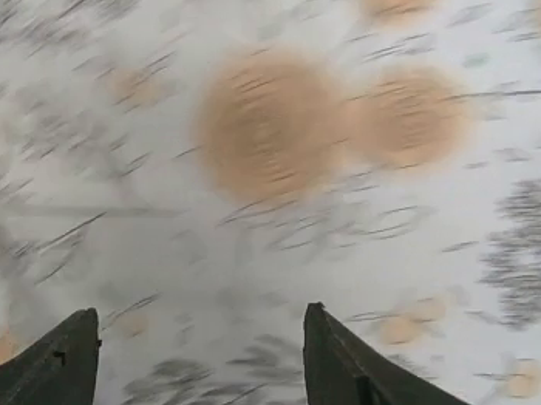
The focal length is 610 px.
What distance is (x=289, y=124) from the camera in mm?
187

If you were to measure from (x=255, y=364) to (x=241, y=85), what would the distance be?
0.300 feet

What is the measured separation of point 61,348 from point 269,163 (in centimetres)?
9.7

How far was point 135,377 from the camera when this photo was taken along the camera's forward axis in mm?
202

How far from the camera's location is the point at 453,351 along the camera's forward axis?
20.7 cm

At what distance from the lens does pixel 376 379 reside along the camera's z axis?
100mm

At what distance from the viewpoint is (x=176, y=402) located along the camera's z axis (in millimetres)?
205

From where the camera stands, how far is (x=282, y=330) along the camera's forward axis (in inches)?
7.93

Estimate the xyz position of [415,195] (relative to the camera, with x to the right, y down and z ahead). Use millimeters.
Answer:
(44, -2, 194)

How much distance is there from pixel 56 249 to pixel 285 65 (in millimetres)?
92

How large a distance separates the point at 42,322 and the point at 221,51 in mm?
106

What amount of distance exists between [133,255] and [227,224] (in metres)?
0.032

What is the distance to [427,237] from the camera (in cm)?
19.8

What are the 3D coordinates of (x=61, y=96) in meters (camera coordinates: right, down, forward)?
(-0.063, -0.032, 0.181)

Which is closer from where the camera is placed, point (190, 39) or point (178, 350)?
point (190, 39)

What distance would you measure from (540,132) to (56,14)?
0.148 m

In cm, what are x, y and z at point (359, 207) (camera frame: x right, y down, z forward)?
(2.7, 0.2, 19.4)

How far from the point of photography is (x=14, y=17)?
0.175m

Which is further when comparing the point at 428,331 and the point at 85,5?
the point at 428,331

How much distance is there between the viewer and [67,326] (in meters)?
0.124

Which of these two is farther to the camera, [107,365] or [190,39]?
[107,365]
